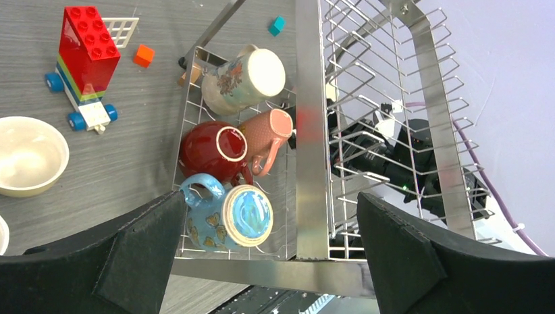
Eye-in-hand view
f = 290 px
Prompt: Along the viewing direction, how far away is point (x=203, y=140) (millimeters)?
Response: 436 mm, roughly.

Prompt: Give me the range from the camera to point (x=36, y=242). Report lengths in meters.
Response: Approximately 0.368 m.

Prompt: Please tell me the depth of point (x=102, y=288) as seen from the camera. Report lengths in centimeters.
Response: Estimated at 7.8 cm.

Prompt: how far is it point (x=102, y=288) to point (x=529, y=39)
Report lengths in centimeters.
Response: 84.1 cm or so.

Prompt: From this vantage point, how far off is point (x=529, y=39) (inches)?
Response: That's 24.3 in.

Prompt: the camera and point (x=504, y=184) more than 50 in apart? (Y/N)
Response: N.

